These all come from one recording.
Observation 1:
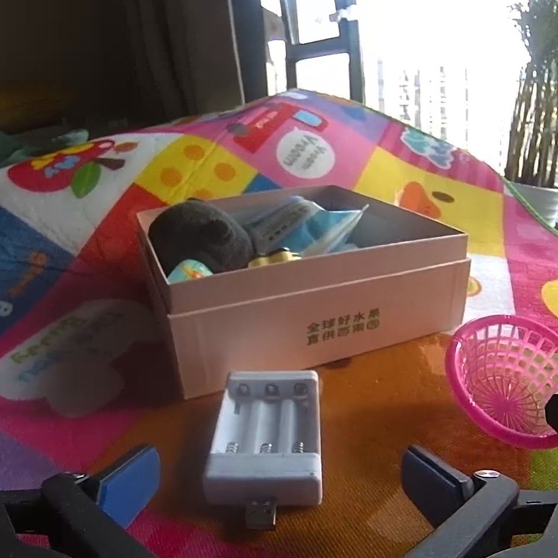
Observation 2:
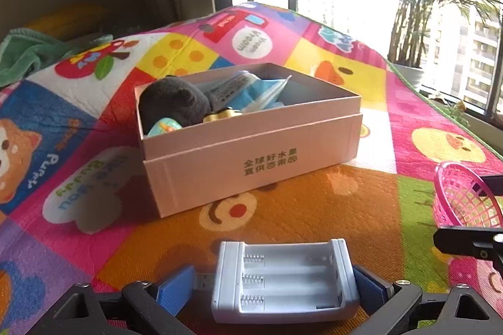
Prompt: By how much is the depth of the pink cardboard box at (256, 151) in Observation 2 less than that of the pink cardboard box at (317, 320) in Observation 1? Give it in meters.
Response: 0.034 m

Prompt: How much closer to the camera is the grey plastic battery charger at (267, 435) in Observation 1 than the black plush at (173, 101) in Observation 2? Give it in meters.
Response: 0.040 m

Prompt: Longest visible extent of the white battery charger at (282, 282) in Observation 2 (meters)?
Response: 0.071 m

